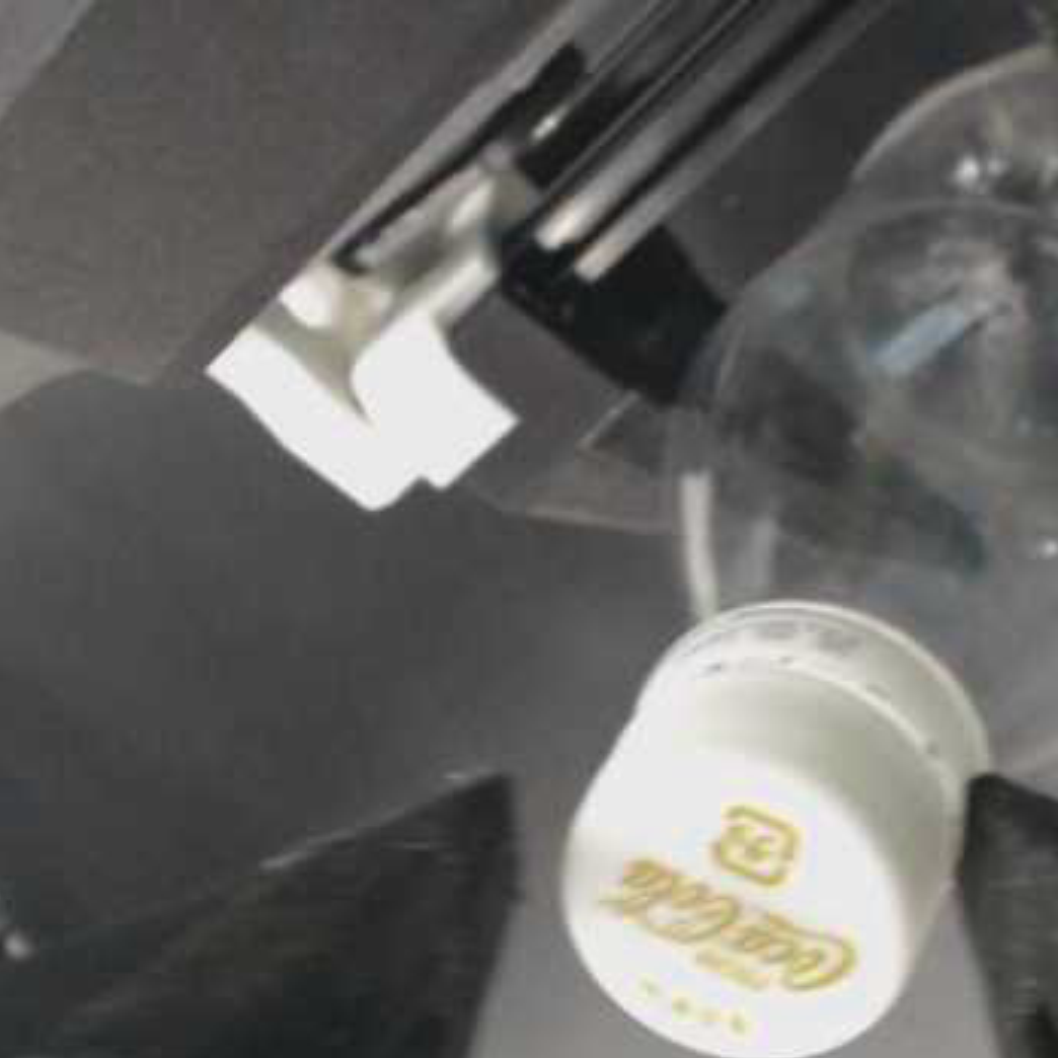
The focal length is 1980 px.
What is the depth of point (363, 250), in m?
0.254
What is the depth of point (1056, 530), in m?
0.204
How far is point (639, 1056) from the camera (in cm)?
43.6
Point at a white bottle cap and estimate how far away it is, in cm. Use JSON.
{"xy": [764, 849], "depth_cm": 15.2}
